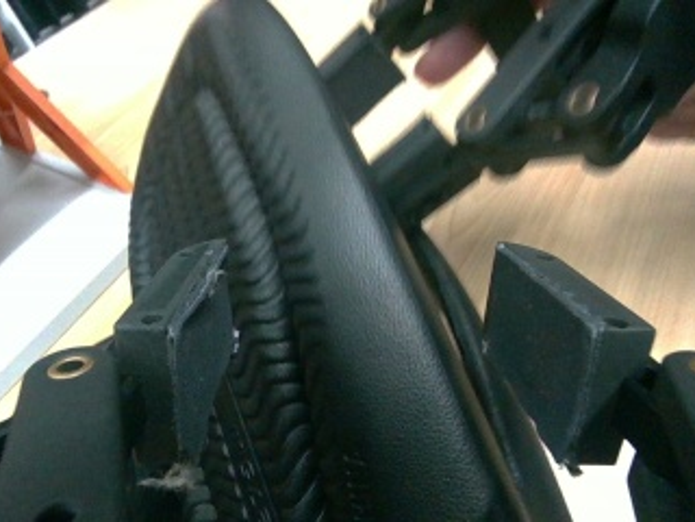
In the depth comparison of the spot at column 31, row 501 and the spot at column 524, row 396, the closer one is the spot at column 31, row 501.
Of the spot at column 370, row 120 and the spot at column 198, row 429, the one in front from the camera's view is the spot at column 198, row 429.
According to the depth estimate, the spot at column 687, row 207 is 0.243 m from the camera.
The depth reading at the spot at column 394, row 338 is 0.102 m.
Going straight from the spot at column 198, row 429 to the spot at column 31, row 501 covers 0.037 m.
